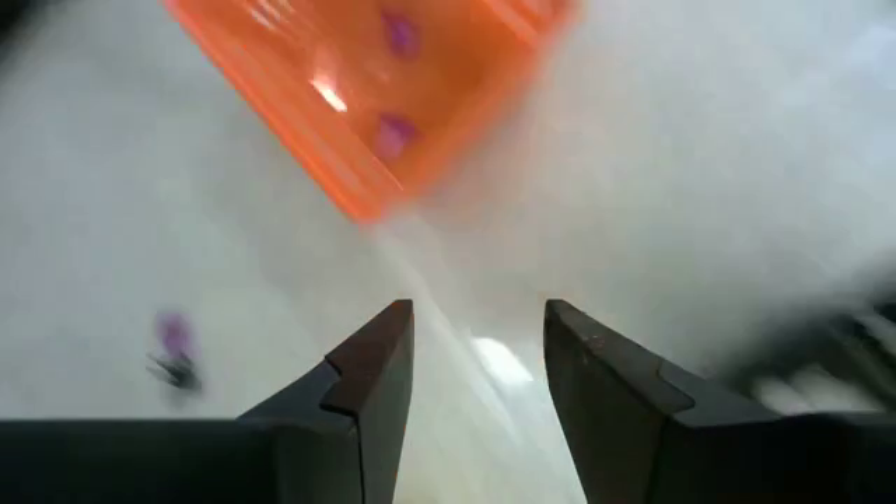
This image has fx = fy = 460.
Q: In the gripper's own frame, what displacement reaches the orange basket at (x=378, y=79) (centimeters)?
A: Measured from the fingertips in the gripper's frame, the orange basket at (x=378, y=79) lies 4 centimeters left, 6 centimeters up and 15 centimeters forward.
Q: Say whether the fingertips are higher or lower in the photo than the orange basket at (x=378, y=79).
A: The fingertips are lower in the photo.
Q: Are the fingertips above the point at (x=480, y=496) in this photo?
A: Yes.
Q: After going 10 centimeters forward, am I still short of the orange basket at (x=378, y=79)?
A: Yes.
